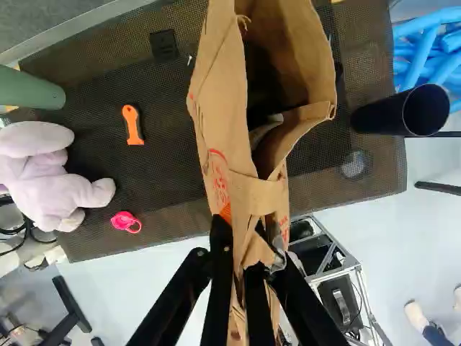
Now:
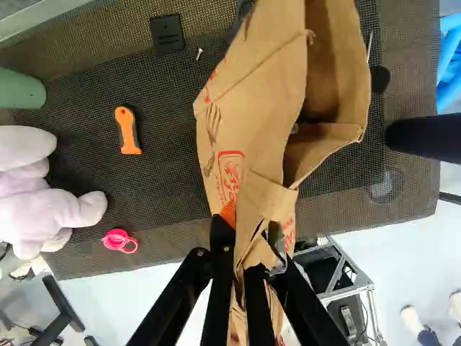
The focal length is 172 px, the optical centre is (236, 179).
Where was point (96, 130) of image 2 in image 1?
[107, 126]
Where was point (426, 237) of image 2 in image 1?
[422, 229]
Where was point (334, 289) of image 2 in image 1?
[324, 271]
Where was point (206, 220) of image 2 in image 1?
[200, 202]
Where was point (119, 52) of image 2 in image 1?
[126, 61]
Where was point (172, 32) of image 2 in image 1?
[167, 44]
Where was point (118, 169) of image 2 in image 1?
[125, 159]
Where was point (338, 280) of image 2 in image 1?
[328, 263]
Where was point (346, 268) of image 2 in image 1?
[336, 253]
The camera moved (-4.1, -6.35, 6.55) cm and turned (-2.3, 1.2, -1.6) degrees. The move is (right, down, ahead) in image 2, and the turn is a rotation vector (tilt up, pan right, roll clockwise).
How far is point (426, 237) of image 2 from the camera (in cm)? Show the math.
In image 1: (422, 229)
Lens distortion: too large to triangulate
Depth by eye ≈ 115.9 cm
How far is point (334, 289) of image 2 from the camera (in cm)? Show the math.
In image 1: (324, 271)
Lens distortion: small
Corrected for the turn = (324, 271) rotated by (2.3, -1.2, 1.6) degrees = (315, 264)
Shift in y = 264 - 289 = -25 px
Pixels from centre = 264 - 179 = 85 px
Depth = (focal length · move down - pixels from centre · move ahead) / shift = (172 · (-6.35) - 85 · 6.55) / (-25) = (-1092.2 - 556.75) / (-25) = -1648.95 / (-25) = 66.0 cm
